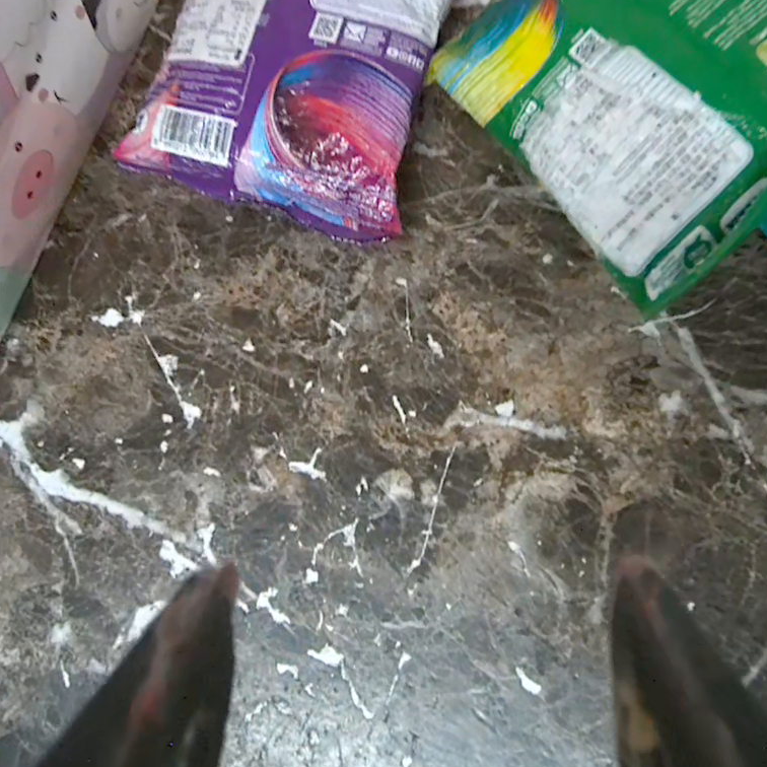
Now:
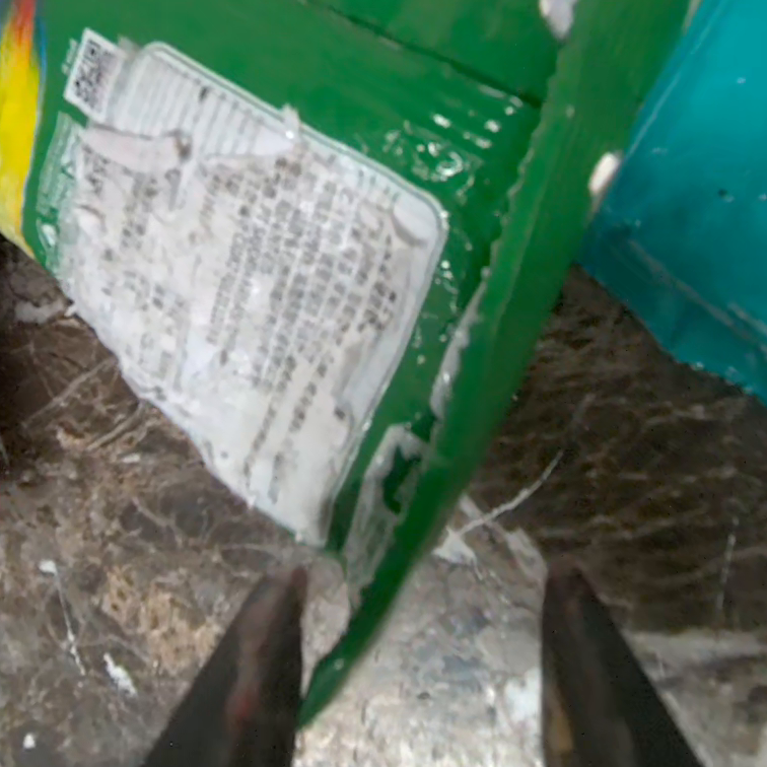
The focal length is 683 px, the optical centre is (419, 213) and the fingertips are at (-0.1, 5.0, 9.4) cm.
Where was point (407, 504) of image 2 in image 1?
[694, 258]
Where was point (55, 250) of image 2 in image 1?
[530, 115]
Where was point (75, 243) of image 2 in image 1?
[553, 114]
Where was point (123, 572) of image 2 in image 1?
[451, 295]
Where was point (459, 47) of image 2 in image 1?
out of view
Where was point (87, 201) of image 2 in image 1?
[570, 98]
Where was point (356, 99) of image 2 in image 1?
[727, 100]
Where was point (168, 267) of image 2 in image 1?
[607, 137]
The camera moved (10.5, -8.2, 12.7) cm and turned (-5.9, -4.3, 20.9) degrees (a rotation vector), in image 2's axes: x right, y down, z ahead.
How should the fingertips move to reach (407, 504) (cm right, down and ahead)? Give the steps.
Same point in image 1: (694, 258)
Lens distortion: small
With the camera's turn undone = (694, 258) rotated by (5.9, 4.3, -20.9) degrees = (741, 75)
Disparity in y = 75 − 504 = -429 px
Pixels from centre = 75 − 213 = -138 px
Depth = (focal length × move down − pixels from centre × move ahead) / disparity = (683 × (-8.2) − (-138) × 12.7) / (-429) = (-5600.6 − (-1752.6)) / (-429) = -3848 / (-429) = 9.0 cm
Right of the camera ≈ -0.2 cm
Down from the camera ≈ 3.6 cm
From the fingertips = (right, down, depth) − fingertips = (-0.2, 3.6, 9.0) − (-0.1, 5.0, 9.4) = (-0.1, -1.4, -0.4) cm
Between the fingers? maybe
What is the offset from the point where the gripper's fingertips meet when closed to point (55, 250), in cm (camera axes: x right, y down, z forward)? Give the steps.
Same point in image 1: (530, 115)
Lens distortion: small
With the camera's turn undone = (530, 115) rotated by (5.9, 4.3, -20.9) degrees = (528, -3)
Disparity in x = 528 − 55 = 473 px
Pixels from centre = 528 − 419 = 109 px
Depth = (focal length × move right − pixels from centre × move ahead) / disparity = (683 × 10.5 − 109 × 12.7) / 473 = (7171.5 − 1384.3) / 473 = 5787.2 / 473 = 12.2 cm
Right of the camera = (x − centre x) × depth / focal length = (55 − 419) × 12.2 / 683 = -6.5 cm
Down from the camera = (y − centre y) × depth / focal length = (250 − 213) × 12.2 / 683 = 0.7 cm
From the fingertips = (right, down, depth) − fingertips = (-6.5, 0.7, 12.2) − (-0.1, 5.0, 9.4) = (-6.4, -4.3, 2.8) cm
Between the fingers? no
